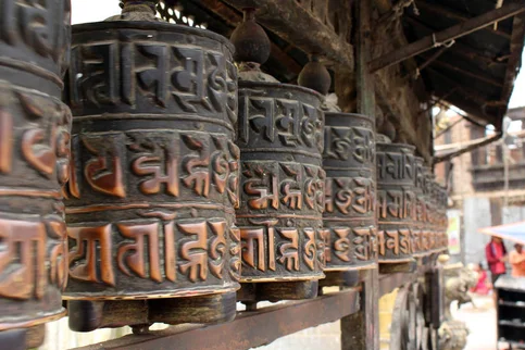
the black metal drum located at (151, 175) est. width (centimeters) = 18.2
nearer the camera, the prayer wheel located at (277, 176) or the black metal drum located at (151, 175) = black metal drum
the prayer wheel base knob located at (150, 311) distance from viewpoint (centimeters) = 118.1
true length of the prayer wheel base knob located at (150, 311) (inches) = 7.5
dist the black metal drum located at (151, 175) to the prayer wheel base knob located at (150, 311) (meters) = 0.182
